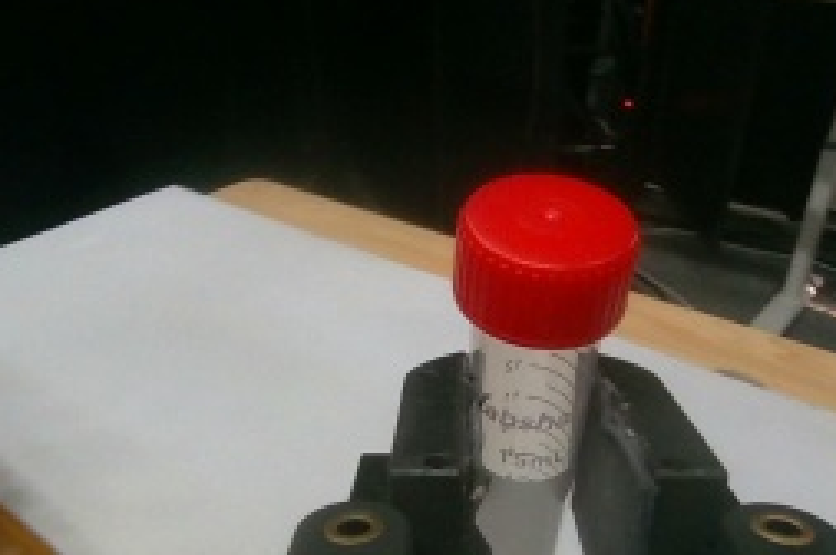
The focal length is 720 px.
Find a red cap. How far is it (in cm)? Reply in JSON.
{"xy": [546, 229], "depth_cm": 7.1}
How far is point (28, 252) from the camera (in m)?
0.581
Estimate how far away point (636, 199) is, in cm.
220.1
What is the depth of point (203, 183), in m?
1.454
